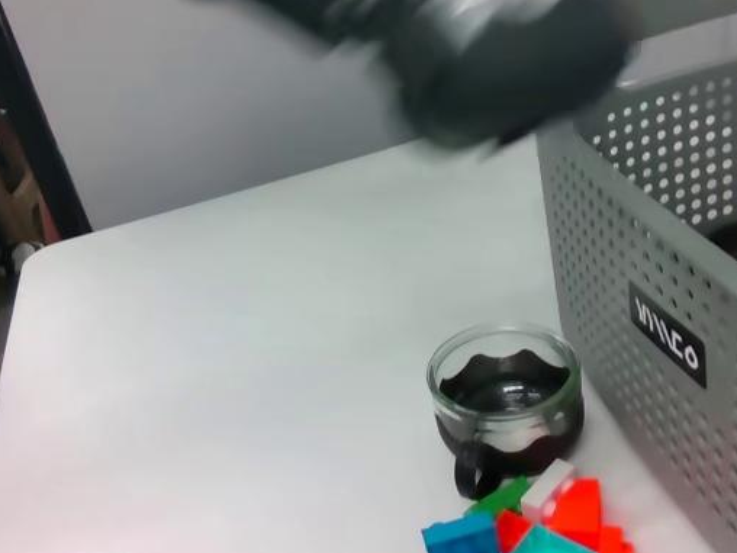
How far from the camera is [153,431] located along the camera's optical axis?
0.527 meters

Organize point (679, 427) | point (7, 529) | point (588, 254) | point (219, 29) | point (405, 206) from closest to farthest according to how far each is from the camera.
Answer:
point (679, 427)
point (588, 254)
point (7, 529)
point (405, 206)
point (219, 29)

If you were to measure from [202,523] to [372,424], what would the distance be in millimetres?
105

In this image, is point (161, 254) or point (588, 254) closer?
point (588, 254)

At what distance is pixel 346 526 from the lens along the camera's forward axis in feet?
1.435

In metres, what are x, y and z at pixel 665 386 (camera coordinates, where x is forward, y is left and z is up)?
(0.366, -0.121, -0.045)

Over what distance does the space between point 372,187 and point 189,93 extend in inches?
9.11

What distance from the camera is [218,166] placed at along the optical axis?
0.890 metres

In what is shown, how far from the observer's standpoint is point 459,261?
2.020 feet

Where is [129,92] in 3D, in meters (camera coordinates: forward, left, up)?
(0.836, 0.228, 0.176)

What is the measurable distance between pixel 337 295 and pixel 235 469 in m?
0.164

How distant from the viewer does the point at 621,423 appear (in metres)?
0.434

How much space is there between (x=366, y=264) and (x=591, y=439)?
0.237 m

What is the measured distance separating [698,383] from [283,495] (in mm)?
224

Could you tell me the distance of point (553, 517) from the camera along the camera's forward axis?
0.406m

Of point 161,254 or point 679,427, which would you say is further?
point 161,254

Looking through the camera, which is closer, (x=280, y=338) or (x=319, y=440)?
(x=319, y=440)

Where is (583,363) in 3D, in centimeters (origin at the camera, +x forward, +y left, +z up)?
(47.2, -11.4, -4.6)

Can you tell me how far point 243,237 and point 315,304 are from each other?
13.3 cm

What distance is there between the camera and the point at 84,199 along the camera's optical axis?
87.8 centimetres

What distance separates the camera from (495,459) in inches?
16.73

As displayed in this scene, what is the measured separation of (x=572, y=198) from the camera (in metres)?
0.411

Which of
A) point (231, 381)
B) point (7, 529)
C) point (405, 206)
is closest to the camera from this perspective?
point (7, 529)
